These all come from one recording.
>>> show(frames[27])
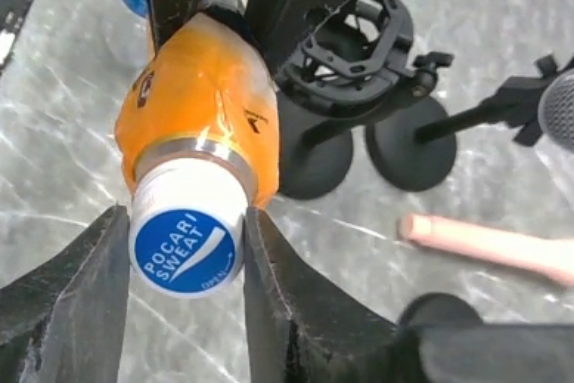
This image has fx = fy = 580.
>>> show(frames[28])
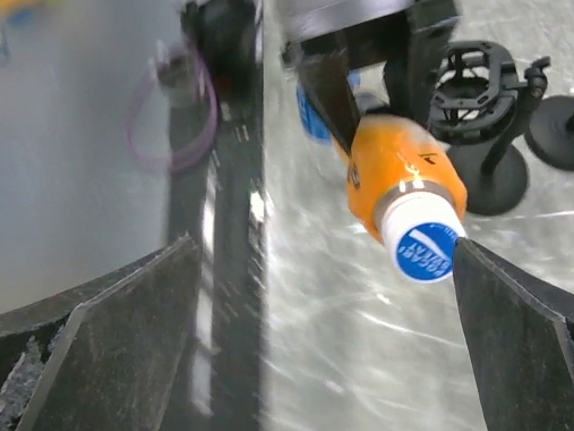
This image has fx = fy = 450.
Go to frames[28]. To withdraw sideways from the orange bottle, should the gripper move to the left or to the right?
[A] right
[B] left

[B]

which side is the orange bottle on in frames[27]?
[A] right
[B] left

[B]

